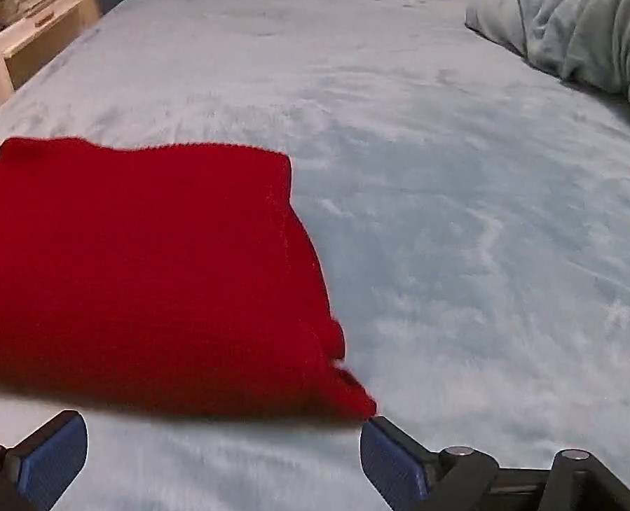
Measured from the camera, pixel (x=72, y=377) is 269 millimeters away.
Measured from the camera, pixel (x=313, y=10) sits behind pixel (x=499, y=136) by 420 millimeters.
From the lens, pixel (x=567, y=63) is about 778 millimeters away.
Pixel (x=509, y=416) sits 310 millimeters from the camera.
